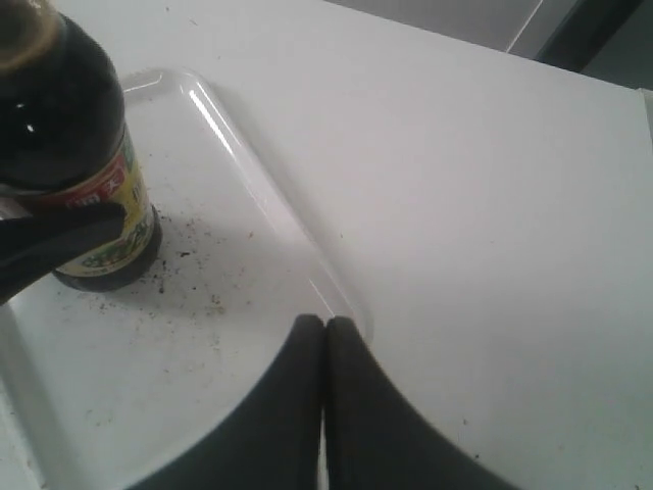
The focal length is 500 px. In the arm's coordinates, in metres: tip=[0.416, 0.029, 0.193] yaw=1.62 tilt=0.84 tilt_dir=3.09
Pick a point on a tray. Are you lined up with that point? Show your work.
Tray: at (118, 378)
Going straight down, the gripper lands at: (277, 433)
Error right in the picture ≈ -0.090 m
Error up in the picture ≈ 0.026 m
Picture right, in the arm's axes = (cos(yaw), sin(yaw)) = (cos(1.62), sin(1.62)) = (-0.049, 0.999)
Picture up, in the arm's axes = (-sin(yaw), cos(yaw)) = (-0.999, -0.049)
Move = error right × picture right + error up × picture up = -0.090 × (-0.049, 0.999) + 0.026 × (-0.999, -0.049) = (-0.022, -0.091) m
Target = tip + move = (0.416, 0.029) + (-0.022, -0.091) = (0.394, -0.062) m
Length of the move = √((-0.022)² + (-0.091)²) = 0.094 m
Lined up (within 0.02 m)? 0.094 ≥ 0.02, so no
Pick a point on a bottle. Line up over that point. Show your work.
Bottle: at (66, 150)
Going straight down, the gripper lands at: (277, 433)
Error right in the picture ≈ -0.088 m
Error up in the picture ≈ 0.079 m
Picture right, in the arm's axes = (cos(yaw), sin(yaw)) = (cos(1.62), sin(1.62)) = (-0.049, 0.999)
Picture up, in the arm's axes = (-sin(yaw), cos(yaw)) = (-0.999, -0.049)
Move = error right × picture right + error up × picture up = -0.088 × (-0.049, 0.999) + 0.079 × (-0.999, -0.049) = (-0.075, -0.092) m
Target = tip + move = (0.416, 0.029) + (-0.075, -0.092) = (0.341, -0.063) m
Length of the move = √((-0.075)² + (-0.092)²) = 0.119 m
Lined up before the move (within 0.02 m)? 0.119 ≥ 0.02, so no
